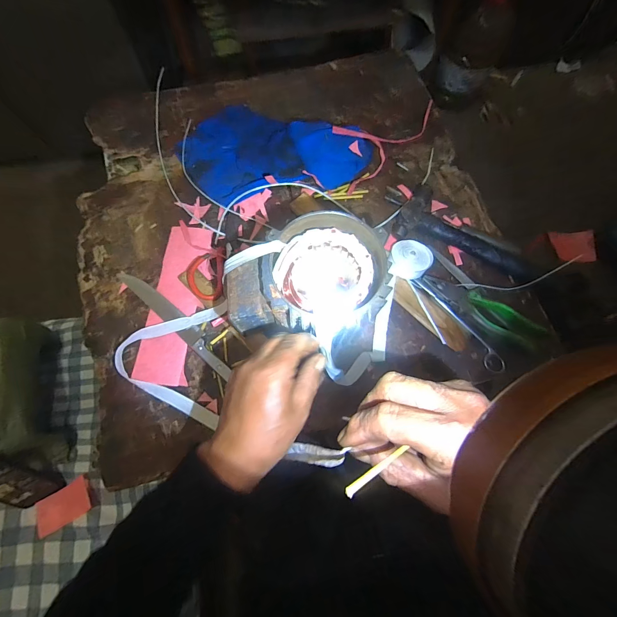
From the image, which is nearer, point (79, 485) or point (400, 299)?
point (400, 299)

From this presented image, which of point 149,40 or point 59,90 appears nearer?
point 59,90

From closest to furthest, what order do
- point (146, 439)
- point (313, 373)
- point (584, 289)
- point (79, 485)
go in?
point (313, 373), point (146, 439), point (79, 485), point (584, 289)

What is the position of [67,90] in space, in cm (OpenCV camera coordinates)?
(-95.0, -85.9, 120.3)

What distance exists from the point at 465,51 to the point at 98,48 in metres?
1.52

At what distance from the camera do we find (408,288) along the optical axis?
1.655 ft

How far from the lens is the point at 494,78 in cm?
139.3

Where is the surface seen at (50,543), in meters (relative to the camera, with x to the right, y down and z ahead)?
(-0.477, 0.435, 0.563)

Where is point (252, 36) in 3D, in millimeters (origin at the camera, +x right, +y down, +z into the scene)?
(-208, -1015, 1138)

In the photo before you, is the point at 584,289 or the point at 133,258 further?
the point at 584,289

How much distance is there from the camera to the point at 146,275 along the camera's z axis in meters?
0.52

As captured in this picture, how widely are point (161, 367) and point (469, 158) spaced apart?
6.034 feet

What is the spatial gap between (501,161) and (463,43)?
53.9cm

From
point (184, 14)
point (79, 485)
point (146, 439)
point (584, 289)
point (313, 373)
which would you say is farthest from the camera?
point (584, 289)

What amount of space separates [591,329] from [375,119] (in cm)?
117.7

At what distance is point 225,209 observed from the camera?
546mm

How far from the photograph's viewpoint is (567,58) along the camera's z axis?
1.61m

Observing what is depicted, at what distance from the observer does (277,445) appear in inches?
10.31

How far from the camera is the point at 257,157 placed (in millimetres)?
583

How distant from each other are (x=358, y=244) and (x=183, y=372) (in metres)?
0.32

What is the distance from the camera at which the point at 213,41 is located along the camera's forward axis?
121.6 centimetres

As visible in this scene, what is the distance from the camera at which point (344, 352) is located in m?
0.49

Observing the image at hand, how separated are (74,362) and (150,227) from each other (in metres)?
0.35
